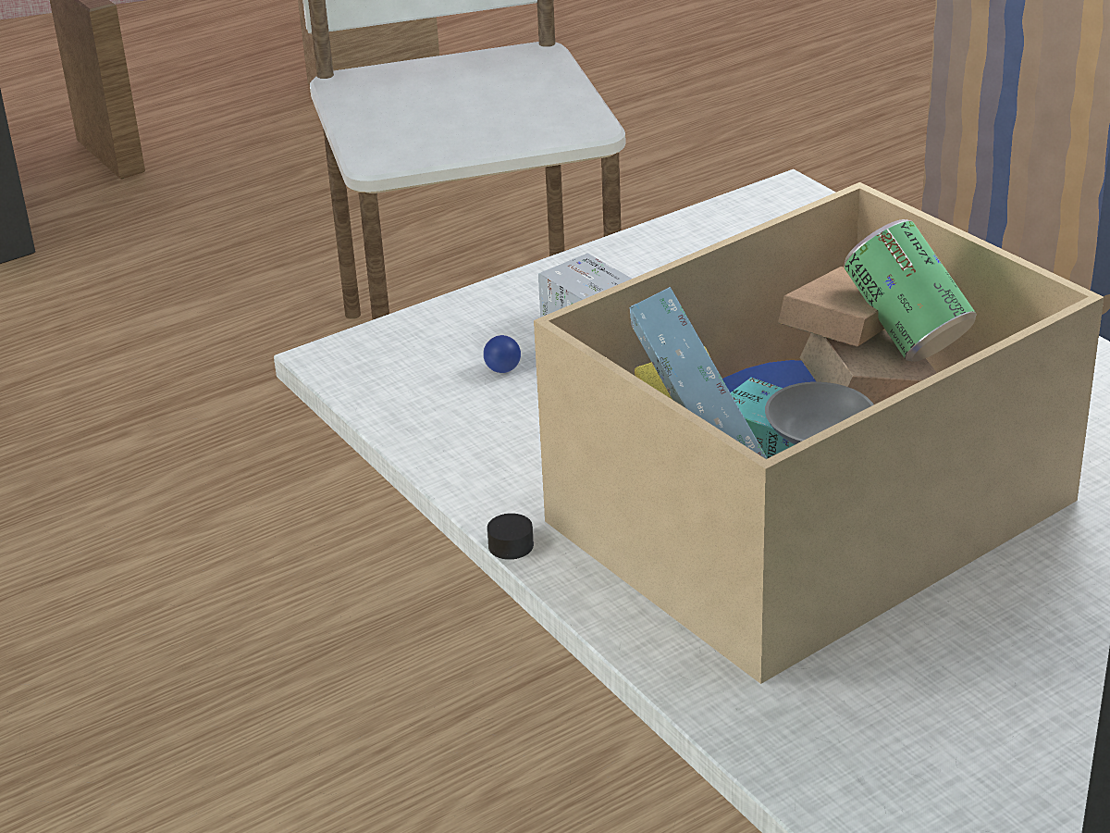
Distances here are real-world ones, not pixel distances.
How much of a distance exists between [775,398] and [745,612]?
20.0cm

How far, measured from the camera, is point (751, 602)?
5.217ft

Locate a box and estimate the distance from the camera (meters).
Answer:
(832,309), 1.707 meters

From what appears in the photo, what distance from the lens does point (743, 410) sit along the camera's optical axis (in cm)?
171.7

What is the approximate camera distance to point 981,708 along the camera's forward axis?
1588 mm

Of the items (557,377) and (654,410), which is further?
(557,377)

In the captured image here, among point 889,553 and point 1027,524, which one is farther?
point 1027,524

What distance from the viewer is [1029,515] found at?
1778 mm

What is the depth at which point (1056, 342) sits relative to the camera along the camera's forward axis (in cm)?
168.3

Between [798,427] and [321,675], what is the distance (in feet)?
3.804

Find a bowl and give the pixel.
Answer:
[812, 408]

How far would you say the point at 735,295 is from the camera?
6.053 ft

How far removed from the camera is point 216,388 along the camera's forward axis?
3280 mm

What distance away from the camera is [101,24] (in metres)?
3.786

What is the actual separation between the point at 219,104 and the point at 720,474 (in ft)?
9.606

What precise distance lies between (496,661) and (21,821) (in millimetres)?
654

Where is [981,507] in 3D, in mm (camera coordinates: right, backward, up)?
(379, -1721, -81)

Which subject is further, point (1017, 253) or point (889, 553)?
point (1017, 253)

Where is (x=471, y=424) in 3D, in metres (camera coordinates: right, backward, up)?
(-0.085, -1.971, -0.008)
